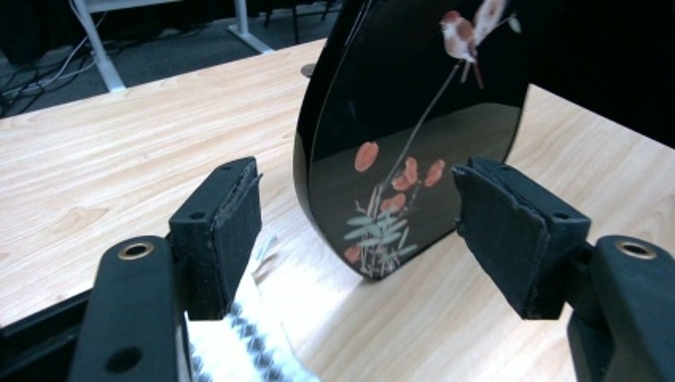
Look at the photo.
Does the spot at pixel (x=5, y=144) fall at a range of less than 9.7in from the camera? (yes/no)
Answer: no
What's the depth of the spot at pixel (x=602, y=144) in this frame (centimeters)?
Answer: 40.8cm
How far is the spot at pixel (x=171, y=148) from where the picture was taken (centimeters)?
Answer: 33.8cm
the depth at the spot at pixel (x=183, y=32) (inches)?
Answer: 81.9in
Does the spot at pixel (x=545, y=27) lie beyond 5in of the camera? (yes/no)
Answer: yes
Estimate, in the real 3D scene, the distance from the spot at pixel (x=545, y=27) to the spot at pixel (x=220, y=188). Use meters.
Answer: 0.231m
